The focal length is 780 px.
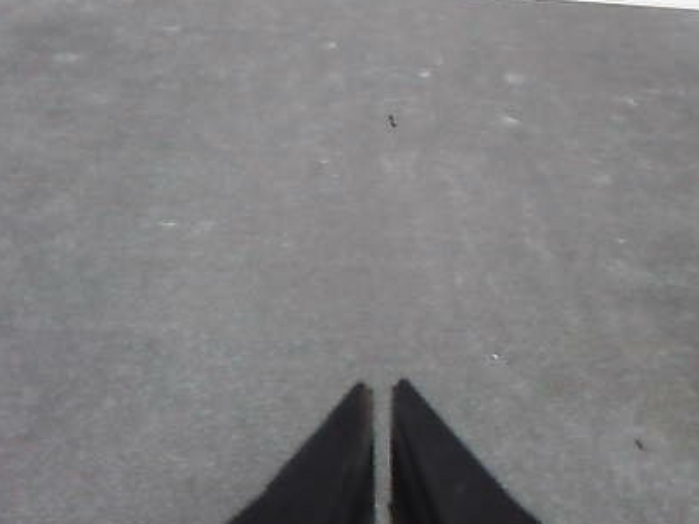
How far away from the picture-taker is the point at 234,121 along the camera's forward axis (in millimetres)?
458

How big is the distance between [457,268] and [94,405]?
0.164 metres

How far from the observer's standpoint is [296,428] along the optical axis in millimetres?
274

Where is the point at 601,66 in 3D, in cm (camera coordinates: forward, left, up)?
(57.3, -18.8, 14.6)

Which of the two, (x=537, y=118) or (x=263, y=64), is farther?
(x=263, y=64)

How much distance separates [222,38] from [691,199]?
33.5 centimetres

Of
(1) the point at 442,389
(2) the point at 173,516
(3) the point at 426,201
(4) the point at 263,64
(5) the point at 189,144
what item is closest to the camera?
(2) the point at 173,516

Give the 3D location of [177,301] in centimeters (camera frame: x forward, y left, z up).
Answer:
(32.3, 7.0, -1.6)

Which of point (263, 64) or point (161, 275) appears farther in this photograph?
point (263, 64)

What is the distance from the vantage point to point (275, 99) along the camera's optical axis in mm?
486

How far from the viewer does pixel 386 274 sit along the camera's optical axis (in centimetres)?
34.9

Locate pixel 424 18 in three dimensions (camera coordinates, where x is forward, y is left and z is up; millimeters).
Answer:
(630, -61, 199)

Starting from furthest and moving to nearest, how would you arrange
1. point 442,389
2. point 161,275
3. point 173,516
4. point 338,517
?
point 161,275, point 442,389, point 173,516, point 338,517

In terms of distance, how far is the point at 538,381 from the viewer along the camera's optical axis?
0.986 ft

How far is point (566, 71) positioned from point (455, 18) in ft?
0.394

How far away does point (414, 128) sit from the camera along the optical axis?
0.467 meters

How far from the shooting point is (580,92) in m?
0.531

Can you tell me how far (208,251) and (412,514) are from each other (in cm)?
26.7

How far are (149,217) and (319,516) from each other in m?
0.304

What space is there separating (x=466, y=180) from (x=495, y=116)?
0.087 metres

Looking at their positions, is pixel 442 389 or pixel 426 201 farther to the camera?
pixel 426 201

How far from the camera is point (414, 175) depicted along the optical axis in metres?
0.422

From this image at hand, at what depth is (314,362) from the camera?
30.0 centimetres
